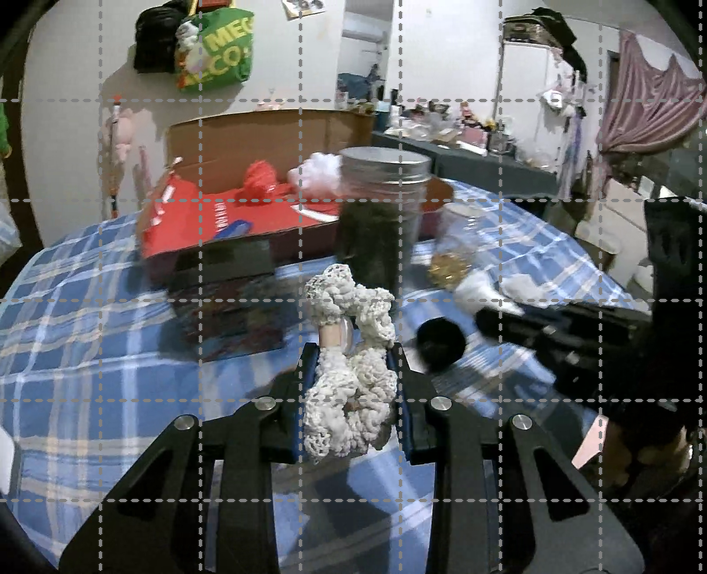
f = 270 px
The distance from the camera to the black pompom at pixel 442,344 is 6.6 inches.
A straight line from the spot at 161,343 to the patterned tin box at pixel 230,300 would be 3.3 inches long.
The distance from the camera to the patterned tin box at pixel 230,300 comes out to 5.7 inches.
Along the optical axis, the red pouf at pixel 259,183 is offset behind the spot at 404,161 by 8.4 inches.
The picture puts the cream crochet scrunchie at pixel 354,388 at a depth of 3.6 inches.
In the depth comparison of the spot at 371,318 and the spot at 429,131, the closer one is the spot at 371,318.
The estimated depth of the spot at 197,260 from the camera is 5.9 inches.
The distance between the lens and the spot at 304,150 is 17.5 inches.
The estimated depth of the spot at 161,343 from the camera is 6.5 inches.
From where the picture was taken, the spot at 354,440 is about 3.3 inches away.
